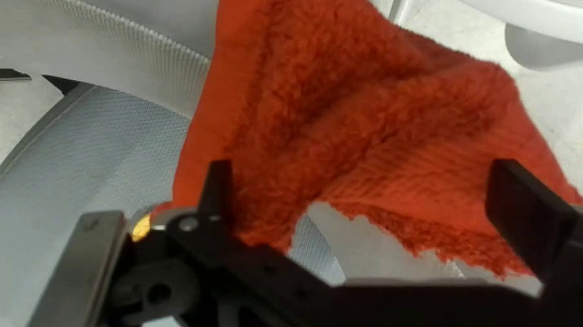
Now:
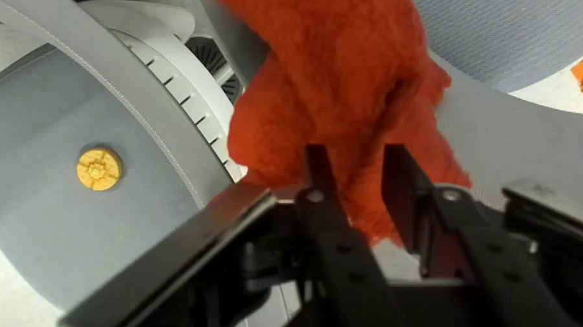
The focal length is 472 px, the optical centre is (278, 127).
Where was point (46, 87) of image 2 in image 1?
[69, 156]
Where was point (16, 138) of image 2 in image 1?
[49, 229]
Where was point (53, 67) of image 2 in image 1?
[72, 129]
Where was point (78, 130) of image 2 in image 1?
[121, 197]
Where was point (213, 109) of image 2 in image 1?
hidden
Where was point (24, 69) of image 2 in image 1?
[37, 141]
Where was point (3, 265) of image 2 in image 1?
out of view
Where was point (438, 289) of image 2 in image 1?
on the gripper
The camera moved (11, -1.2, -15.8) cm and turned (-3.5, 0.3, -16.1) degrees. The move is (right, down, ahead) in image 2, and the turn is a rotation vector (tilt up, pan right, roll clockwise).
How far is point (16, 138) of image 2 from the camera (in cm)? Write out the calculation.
Same point in image 1: (49, 229)
Lens distortion: small
Corrected for the turn = (49, 229) rotated by (3.5, -0.3, 16.1) degrees = (32, 133)
Shift in x = 32 - 16 = 16 px
Pixels from centre = 32 - 278 = -246 px
Depth = (focal length × move right - pixels from centre × move ahead) / shift = (472 × 11 - (-246) × (-15.8)) / 16 = (5192 - 3886.8) / 16 = 1305.2 / 16 = 81.6 cm
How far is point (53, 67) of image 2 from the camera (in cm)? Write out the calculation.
Same point in image 1: (72, 129)
Lens distortion: small
Corrected for the turn = (72, 129) rotated by (3.5, -0.3, 16.1) degrees = (80, 42)
Shift in x = 80 - 53 = 27 px
Pixels from centre = 80 - 278 = -198 px
Depth = (focal length × move right - pixels from centre × move ahead) / shift = (472 × 11 - (-198) × (-15.8)) / 27 = (5192 - 3128.4) / 27 = 2063.6 / 27 = 76.4 cm
